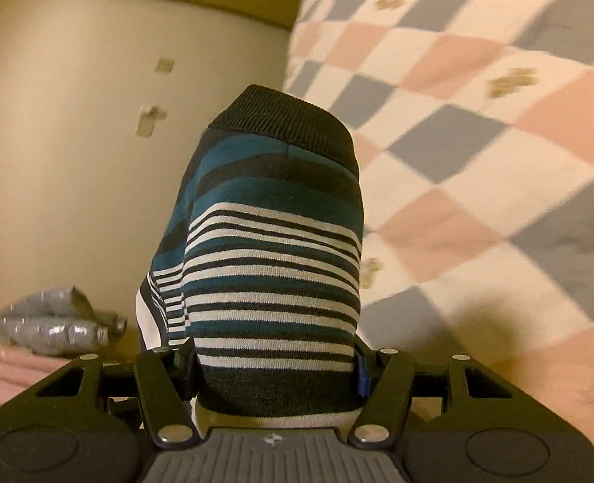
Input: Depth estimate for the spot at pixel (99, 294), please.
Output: ~1.6 meters
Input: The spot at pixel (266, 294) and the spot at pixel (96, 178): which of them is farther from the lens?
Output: the spot at pixel (96, 178)
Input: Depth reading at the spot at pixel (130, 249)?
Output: ~1.6 meters
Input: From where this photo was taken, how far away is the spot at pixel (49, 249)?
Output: ~1.4 meters
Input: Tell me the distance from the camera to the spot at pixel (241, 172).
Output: ~0.1 meters
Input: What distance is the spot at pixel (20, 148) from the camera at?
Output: ~1.3 meters
